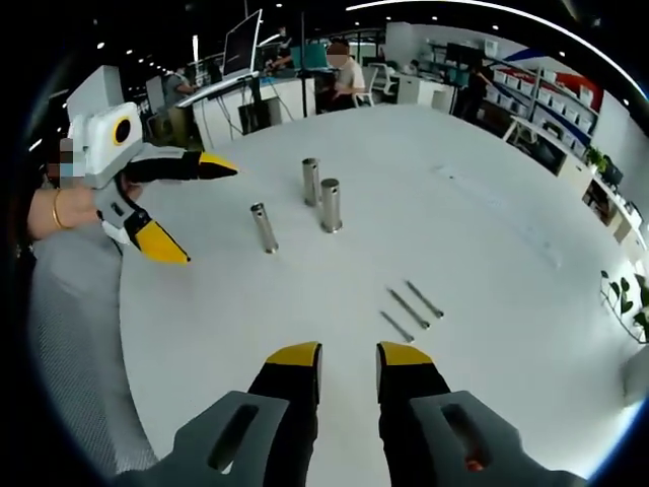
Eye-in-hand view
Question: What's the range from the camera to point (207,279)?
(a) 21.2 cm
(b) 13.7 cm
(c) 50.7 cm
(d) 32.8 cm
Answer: a

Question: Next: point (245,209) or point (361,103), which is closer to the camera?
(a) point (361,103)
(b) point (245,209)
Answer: b

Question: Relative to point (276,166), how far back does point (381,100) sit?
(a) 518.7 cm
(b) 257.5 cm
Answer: b

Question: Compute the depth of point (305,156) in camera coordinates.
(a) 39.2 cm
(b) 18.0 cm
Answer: a

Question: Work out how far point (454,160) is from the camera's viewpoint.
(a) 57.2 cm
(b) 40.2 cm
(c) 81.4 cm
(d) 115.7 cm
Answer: b

